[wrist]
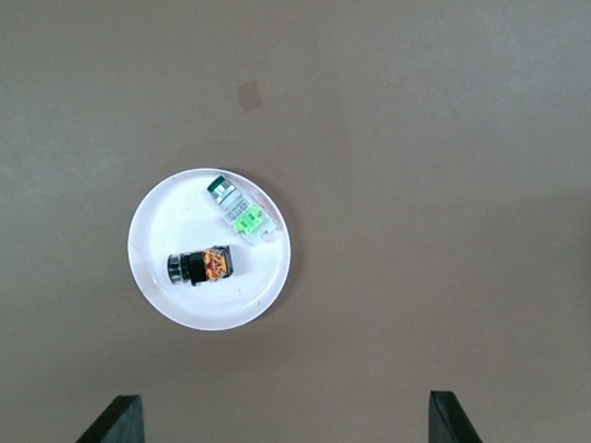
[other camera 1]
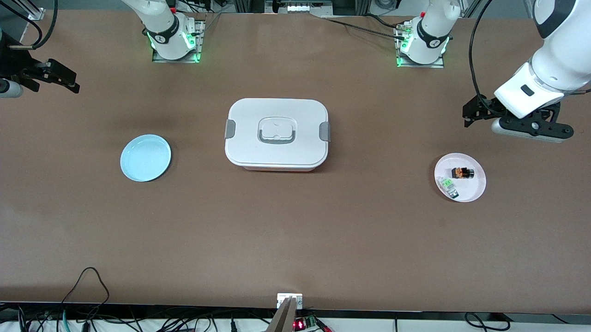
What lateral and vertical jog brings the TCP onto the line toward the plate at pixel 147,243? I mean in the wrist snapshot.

Slide 0.189 metres to the left and 0.001 metres up.

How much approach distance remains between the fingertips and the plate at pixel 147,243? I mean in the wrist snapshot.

About 0.396 metres.

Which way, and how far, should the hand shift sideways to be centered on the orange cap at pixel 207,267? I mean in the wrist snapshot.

0.115 metres to the left, approximately.

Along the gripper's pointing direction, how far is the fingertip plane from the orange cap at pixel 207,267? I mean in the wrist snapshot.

Estimated 0.367 metres.

